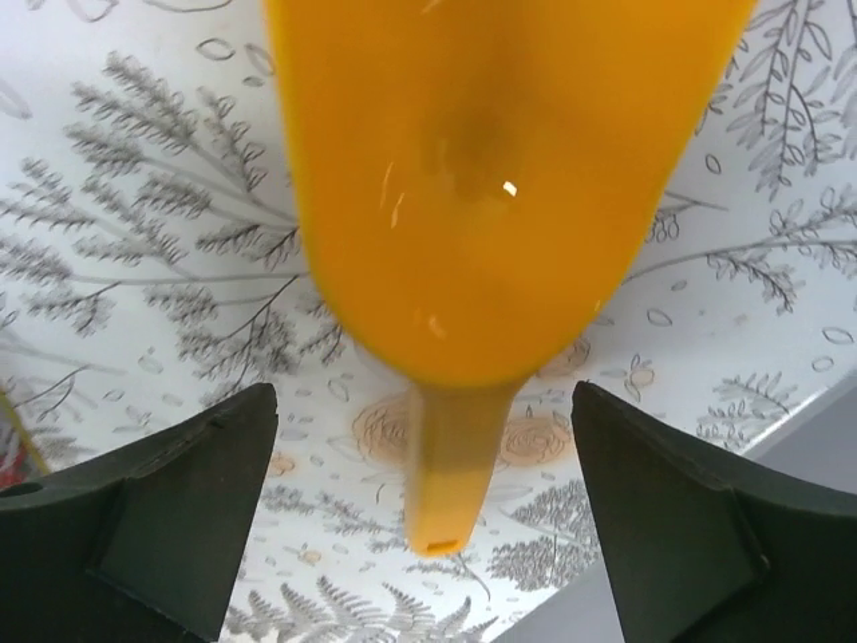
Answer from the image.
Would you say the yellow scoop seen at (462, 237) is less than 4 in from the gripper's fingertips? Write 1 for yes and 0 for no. 1
